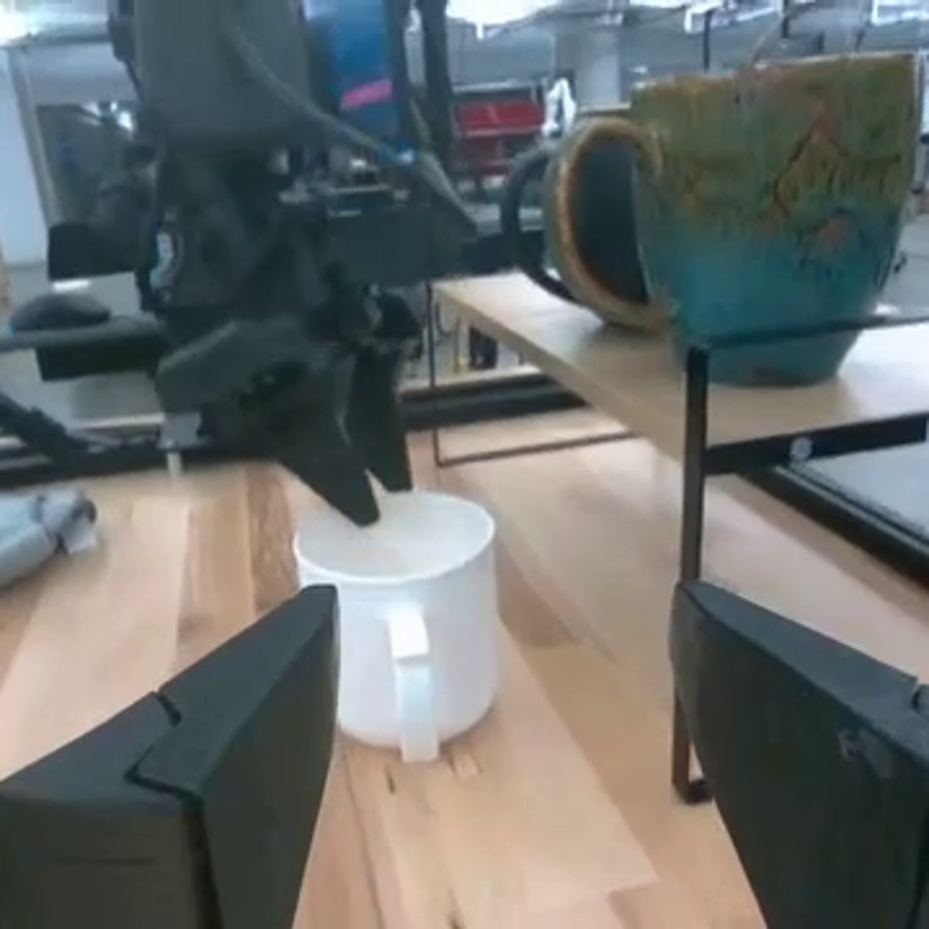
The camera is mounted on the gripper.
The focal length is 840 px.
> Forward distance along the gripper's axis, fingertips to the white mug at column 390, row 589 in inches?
7.4
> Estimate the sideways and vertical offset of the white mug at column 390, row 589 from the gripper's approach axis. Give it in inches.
left by 1.0, down by 4.0
